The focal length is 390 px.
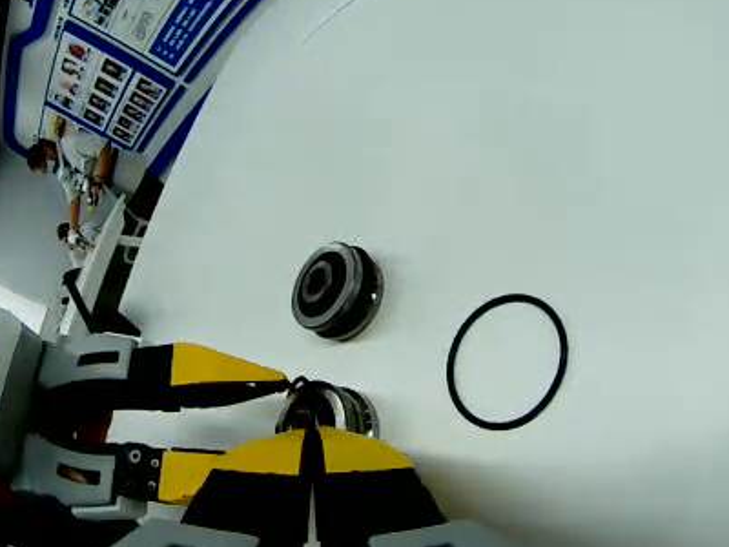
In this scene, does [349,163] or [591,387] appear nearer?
[591,387]

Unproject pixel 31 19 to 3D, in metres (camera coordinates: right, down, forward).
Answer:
(-2.410, -1.892, 1.569)

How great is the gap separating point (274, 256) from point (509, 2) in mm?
228

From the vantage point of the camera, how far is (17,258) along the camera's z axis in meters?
2.874

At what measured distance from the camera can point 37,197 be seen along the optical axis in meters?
3.064

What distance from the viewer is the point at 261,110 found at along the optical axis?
17.15 inches

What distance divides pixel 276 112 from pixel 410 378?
344mm

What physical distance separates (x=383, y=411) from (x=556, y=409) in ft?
0.221

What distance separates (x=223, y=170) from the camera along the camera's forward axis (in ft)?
1.440

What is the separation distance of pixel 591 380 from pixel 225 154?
482 mm

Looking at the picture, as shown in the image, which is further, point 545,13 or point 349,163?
point 349,163

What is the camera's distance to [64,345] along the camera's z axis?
0.144 m

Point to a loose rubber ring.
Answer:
(507, 360)

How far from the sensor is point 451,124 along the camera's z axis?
0.181 meters

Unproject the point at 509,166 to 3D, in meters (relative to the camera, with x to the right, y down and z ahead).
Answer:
(0.061, -0.042, 0.147)

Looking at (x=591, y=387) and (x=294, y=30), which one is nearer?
(x=591, y=387)

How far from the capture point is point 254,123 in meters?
0.430

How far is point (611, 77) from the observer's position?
0.397 ft
